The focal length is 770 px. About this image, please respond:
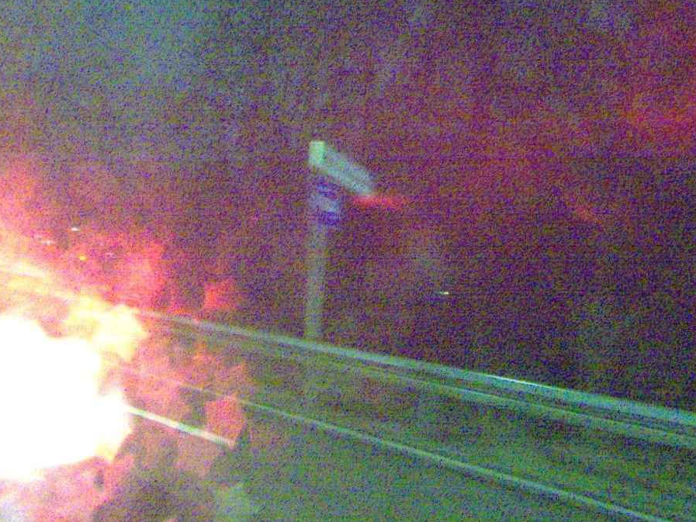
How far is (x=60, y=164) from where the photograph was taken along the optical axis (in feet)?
69.6

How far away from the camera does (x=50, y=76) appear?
65.3 ft

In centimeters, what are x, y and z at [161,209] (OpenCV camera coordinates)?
(-628, -166, 2521)

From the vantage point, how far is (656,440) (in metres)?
7.10

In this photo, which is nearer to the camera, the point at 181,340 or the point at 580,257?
the point at 181,340

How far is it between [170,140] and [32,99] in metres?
8.29

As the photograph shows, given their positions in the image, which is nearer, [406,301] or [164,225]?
[406,301]

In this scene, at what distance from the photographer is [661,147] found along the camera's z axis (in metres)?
19.7

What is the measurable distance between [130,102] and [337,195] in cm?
1353

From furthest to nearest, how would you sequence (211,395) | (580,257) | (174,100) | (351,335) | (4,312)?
(174,100), (580,257), (351,335), (211,395), (4,312)

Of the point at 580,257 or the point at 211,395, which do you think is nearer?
the point at 211,395

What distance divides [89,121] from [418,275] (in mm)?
10518

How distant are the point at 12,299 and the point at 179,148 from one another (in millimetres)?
22306

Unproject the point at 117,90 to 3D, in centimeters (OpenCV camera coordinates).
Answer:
(-672, -483, 2168)

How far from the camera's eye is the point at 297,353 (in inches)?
371

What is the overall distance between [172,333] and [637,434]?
598 centimetres

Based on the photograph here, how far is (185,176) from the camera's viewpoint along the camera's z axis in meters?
25.1

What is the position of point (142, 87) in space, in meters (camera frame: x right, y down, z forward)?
(-6.06, -4.96, 22.03)

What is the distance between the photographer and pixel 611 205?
907 inches

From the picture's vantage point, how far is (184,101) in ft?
79.8

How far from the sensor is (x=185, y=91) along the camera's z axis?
2109 cm

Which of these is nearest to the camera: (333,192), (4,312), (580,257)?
(4,312)

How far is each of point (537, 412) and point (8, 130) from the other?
62.1 feet
